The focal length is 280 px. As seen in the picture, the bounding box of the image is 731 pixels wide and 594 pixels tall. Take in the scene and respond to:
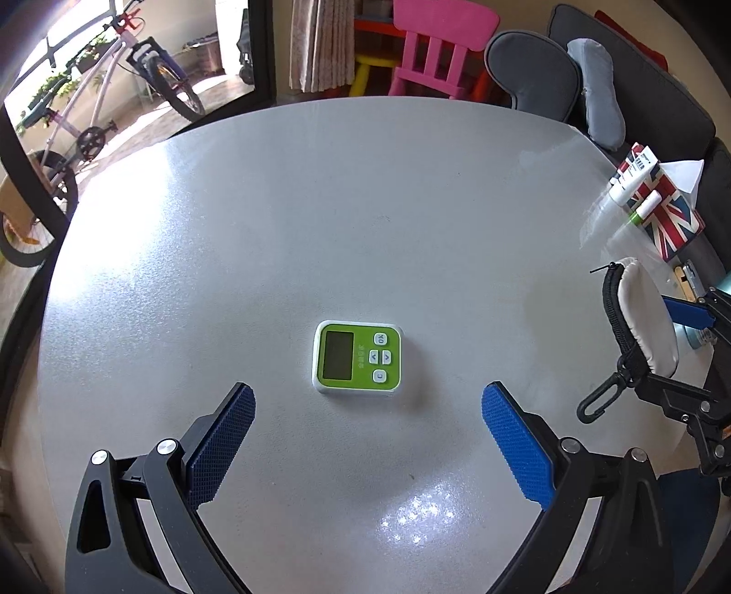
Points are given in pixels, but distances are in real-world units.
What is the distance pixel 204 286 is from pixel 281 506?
0.459ft

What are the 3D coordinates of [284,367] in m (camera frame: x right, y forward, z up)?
(-0.046, 0.145, -0.031)

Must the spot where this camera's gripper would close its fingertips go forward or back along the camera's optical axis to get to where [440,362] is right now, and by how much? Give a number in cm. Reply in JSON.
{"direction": "forward", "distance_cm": 2.4}

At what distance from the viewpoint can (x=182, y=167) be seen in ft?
0.69

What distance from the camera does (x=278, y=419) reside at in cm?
13.3

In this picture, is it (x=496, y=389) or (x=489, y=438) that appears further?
(x=489, y=438)

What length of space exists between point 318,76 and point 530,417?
1310 millimetres

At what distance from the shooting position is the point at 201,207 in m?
0.19

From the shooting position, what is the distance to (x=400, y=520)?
0.378 ft

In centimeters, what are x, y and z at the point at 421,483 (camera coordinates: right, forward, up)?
(2.7, 12.5, -9.0)

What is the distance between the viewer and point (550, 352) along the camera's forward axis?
163 mm

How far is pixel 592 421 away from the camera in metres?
0.10

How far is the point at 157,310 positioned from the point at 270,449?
0.389 ft

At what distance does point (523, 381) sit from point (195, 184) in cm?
30.2

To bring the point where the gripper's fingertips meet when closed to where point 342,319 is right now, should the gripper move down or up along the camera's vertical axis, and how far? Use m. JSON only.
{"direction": "up", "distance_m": 0.029}

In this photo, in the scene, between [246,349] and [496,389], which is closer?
[496,389]

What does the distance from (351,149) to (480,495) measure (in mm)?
285

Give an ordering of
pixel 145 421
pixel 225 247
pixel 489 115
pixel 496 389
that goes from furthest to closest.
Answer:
pixel 489 115, pixel 225 247, pixel 145 421, pixel 496 389

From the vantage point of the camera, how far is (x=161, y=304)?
152 mm

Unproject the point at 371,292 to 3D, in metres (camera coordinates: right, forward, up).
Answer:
(0.001, 0.169, 0.011)

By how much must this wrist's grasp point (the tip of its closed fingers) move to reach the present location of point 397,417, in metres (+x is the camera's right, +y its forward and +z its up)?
(0.015, 0.009, -0.022)

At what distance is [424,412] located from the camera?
142 millimetres

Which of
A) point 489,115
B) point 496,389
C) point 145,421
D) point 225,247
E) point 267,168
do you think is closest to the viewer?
point 496,389

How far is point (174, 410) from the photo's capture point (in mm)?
126

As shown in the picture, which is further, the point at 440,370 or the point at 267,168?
the point at 267,168

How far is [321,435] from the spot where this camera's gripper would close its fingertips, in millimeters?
38

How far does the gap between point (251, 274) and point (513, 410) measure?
0.16m
